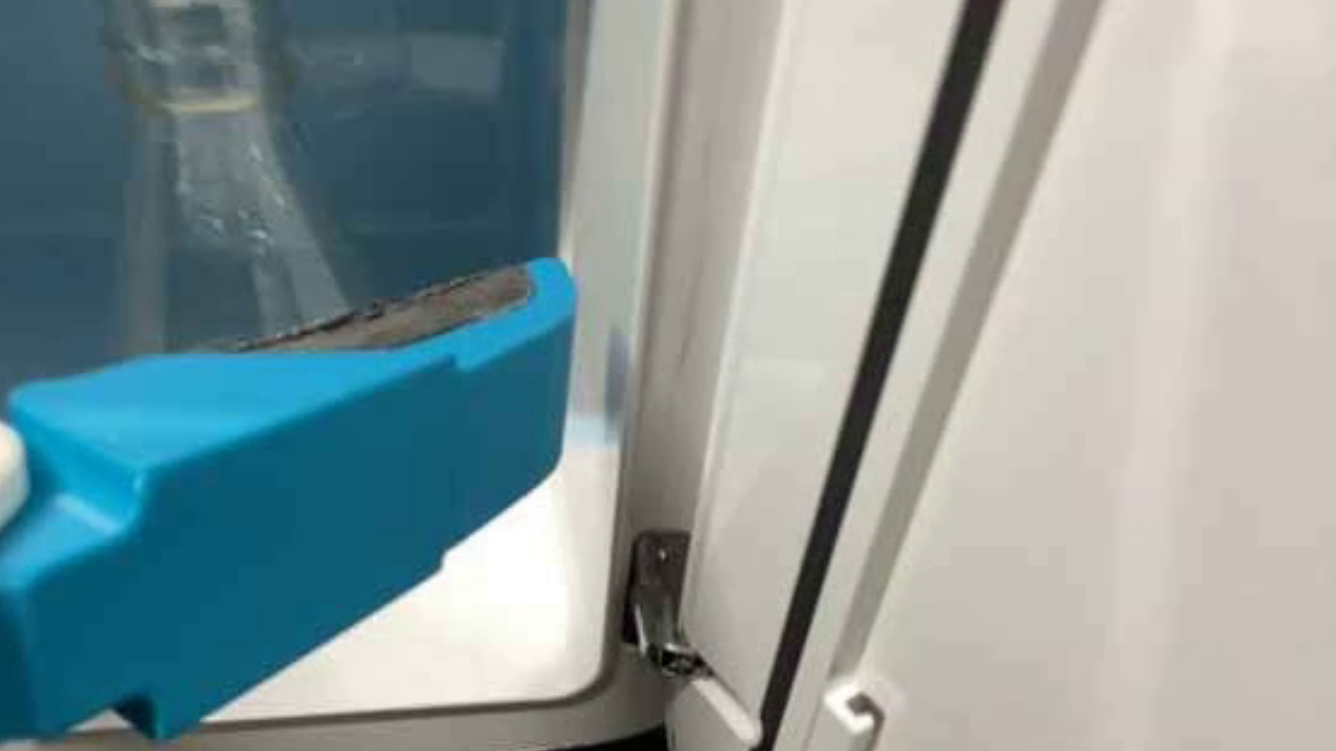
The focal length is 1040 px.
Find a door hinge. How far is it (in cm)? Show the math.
Location: (658, 554)
Endpoints: (649, 533), (669, 674)
Size in pixels = √((669 − 649)² + (674 − 533)²) = 142 px
True size ≈ 2.8 cm
Distance = focal length × true size ÷ size in pixels = 1040 × 2.8 ÷ 142 = 20.5 cm
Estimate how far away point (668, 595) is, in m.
0.21
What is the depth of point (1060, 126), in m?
0.11
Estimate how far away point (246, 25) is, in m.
0.21
